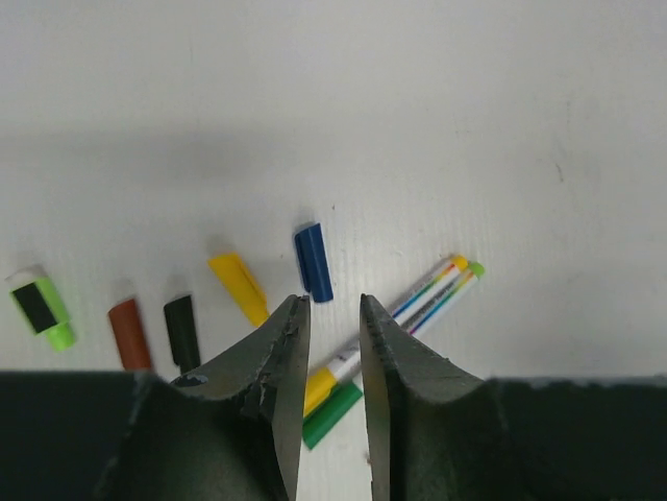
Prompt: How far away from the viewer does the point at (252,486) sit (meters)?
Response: 0.07 m

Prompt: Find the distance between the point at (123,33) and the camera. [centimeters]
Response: 20 cm

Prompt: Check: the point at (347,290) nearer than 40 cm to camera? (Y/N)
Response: Y

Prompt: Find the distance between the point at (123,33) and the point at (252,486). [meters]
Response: 0.22 m

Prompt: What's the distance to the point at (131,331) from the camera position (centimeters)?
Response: 20 cm

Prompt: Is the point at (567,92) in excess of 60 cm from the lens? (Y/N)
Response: N

